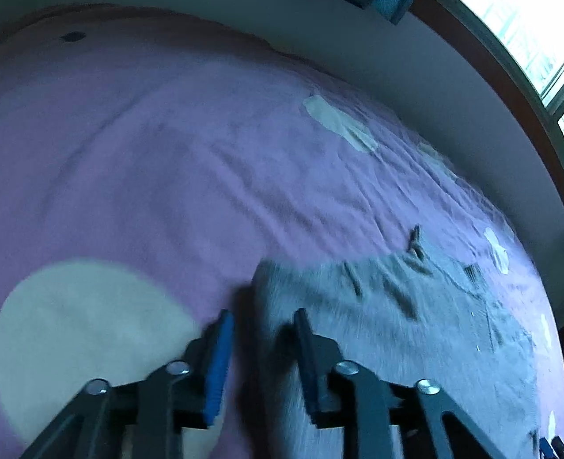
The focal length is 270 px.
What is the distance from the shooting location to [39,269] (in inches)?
3.35

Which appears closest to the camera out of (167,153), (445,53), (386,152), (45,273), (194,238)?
(45,273)

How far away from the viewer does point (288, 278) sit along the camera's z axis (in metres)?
0.137

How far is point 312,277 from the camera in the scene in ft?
0.492

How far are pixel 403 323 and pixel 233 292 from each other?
4.56 inches

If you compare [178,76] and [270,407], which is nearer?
[270,407]

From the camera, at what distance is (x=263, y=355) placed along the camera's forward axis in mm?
109

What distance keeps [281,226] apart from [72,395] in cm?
14.5

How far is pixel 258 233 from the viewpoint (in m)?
0.157

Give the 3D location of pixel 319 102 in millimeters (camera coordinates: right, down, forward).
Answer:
(51, -165, 324)

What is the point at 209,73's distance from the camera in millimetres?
252

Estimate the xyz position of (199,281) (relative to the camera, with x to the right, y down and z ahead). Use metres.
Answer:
(-0.039, 0.024, 0.122)

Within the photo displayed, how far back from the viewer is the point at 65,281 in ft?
0.295

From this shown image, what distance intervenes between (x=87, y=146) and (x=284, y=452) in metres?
0.199

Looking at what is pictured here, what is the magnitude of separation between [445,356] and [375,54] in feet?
1.724

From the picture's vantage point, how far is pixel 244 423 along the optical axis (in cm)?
9.2

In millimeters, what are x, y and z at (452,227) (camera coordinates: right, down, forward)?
(235, -6, 322)

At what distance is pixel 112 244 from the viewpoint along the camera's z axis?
11.1 cm

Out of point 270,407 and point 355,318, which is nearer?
point 270,407

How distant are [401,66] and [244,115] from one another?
42.8 cm

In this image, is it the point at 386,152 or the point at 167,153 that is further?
the point at 386,152

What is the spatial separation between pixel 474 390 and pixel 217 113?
0.327 metres

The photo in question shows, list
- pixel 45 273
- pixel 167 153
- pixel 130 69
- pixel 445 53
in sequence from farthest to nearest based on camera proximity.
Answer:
pixel 445 53, pixel 130 69, pixel 167 153, pixel 45 273
